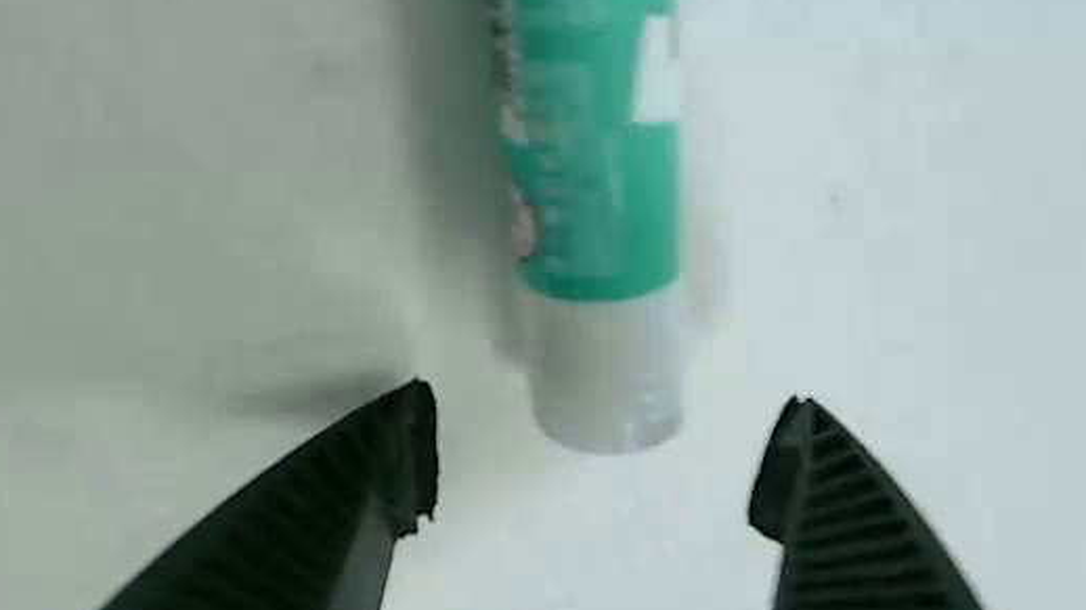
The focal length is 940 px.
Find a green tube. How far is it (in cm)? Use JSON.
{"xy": [583, 78], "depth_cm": 12.1}
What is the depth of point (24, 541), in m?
0.149
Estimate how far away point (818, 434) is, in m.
0.124
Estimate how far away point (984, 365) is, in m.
0.182
